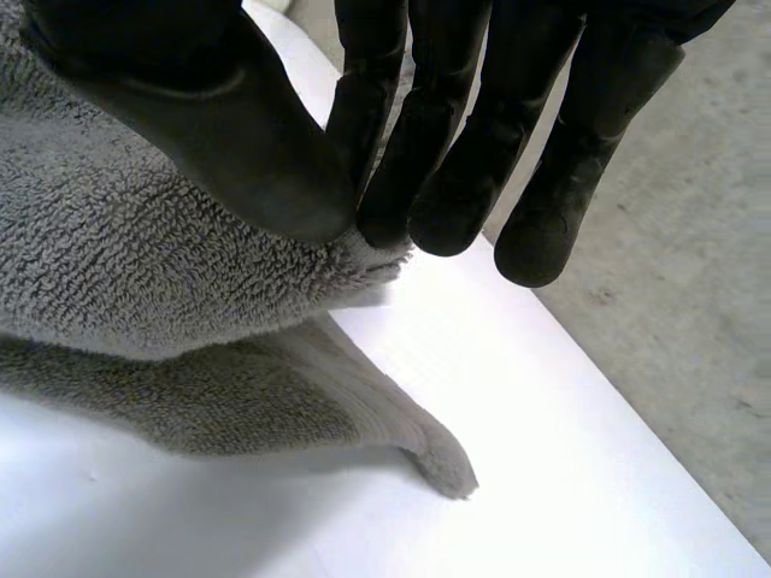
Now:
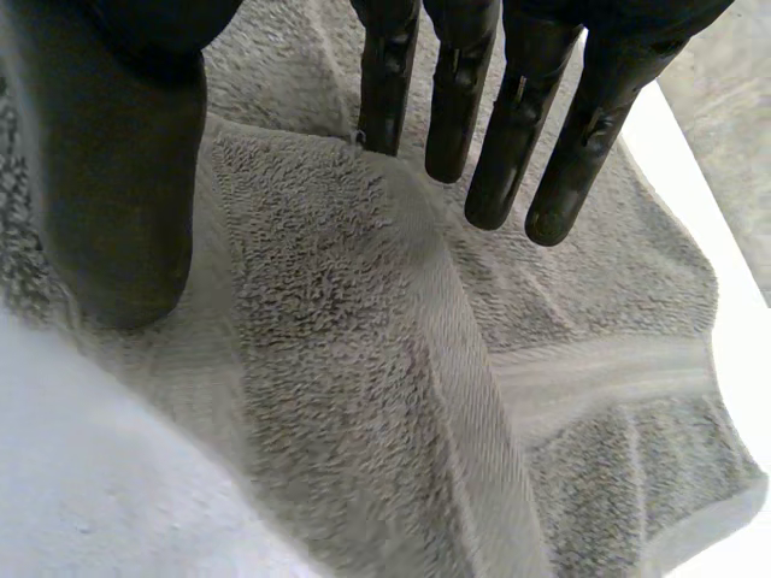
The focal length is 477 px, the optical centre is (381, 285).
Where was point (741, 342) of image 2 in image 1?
[559, 378]
